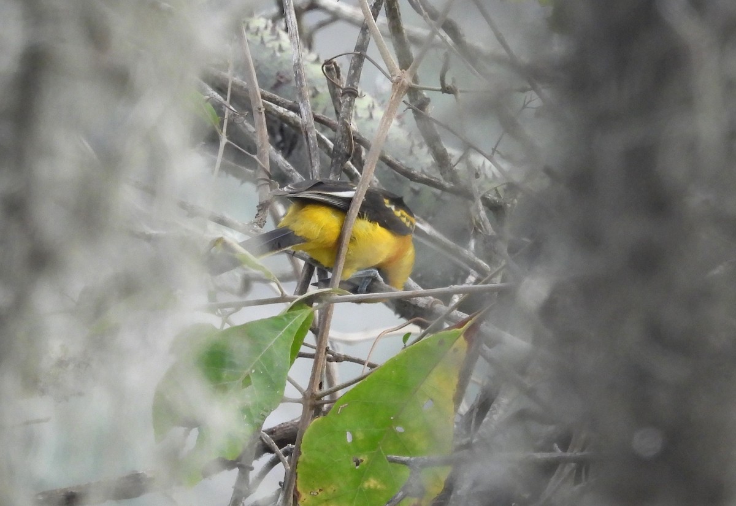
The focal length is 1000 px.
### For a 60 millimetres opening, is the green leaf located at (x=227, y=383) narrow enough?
no

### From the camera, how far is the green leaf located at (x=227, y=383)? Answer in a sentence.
In camera coordinates, the green leaf located at (x=227, y=383) has a depth of 701 millimetres.

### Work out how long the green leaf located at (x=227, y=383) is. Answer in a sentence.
Based on the photo, the length of the green leaf located at (x=227, y=383) is estimated at 130 millimetres.

